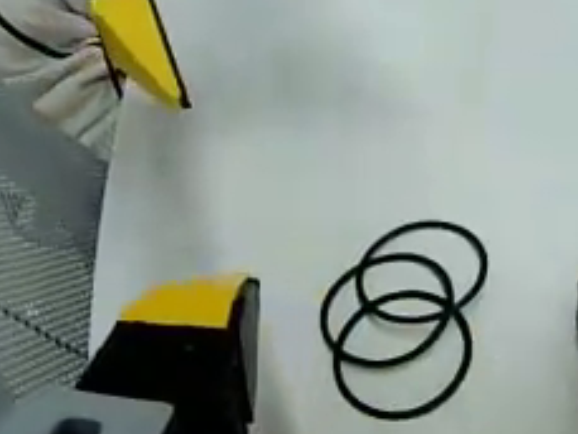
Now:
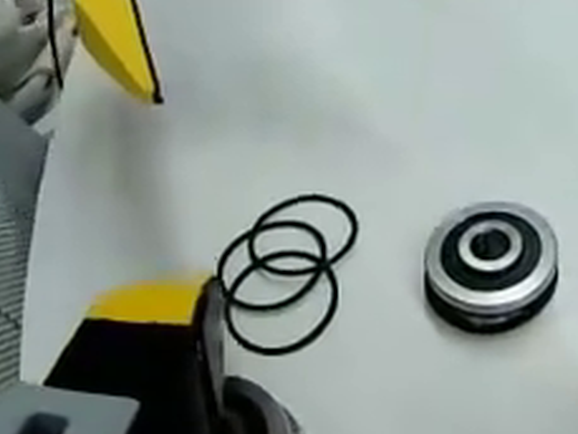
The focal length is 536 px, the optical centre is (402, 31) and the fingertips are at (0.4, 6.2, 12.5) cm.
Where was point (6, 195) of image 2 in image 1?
[67, 226]
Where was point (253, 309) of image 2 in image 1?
[368, 365]
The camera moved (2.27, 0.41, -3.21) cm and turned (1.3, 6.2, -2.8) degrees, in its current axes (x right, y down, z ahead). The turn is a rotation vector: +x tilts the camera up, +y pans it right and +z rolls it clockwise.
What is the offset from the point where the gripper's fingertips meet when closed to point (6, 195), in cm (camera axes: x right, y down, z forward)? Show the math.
Same point in image 1: (67, 226)
Lens distortion: too large to triangulate
Estimated depth ≈ 22.7 cm
Right of the camera ≈ -22.0 cm
Down from the camera ≈ 9.1 cm
From the fingertips = (right, down, depth) - fingertips = (-22.0, 9.1, 22.7) - (0.4, 6.2, 12.5) = (-22.4, 2.9, 10.2) cm
Between the fingers? no
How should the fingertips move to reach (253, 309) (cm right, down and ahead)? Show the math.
Same point in image 1: (368, 365)
Lens distortion: too large to triangulate
Estimated depth ≈ 16.5 cm
Right of the camera ≈ -5.2 cm
Down from the camera ≈ 9.7 cm
From the fingertips = (right, down, depth) - fingertips = (-5.2, 9.7, 16.5) - (0.4, 6.2, 12.5) = (-5.6, 3.5, 4.0) cm
Between the fingers? no
